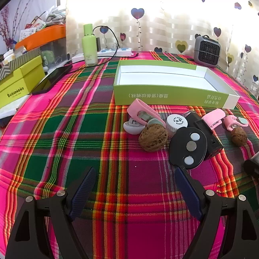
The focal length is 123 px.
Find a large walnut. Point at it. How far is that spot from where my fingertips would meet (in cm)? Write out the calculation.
Where the fingertips would meet: pixel (135, 167), depth ≈ 13.1 cm
Large walnut: pixel (153, 137), depth ≈ 11.9 cm
Forward = object depth - fingertip depth = 11.9 - 13.1 = -1.2 cm
Right of the fingertips ≈ 1.8 cm
Down from the fingertips ≈ -3.3 cm
Straight-line distance = √(forward² + right² + down²) = √((-1.2)² + 1.8² + (-3.3)²) = 3.9 cm
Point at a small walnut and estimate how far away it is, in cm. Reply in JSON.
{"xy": [239, 136], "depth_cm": 12.6}
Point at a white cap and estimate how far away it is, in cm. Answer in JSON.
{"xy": [176, 123], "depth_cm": 13.9}
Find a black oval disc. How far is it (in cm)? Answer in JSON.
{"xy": [188, 148], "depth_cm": 11.2}
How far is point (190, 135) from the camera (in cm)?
11.7
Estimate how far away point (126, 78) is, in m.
0.253
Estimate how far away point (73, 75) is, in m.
0.289
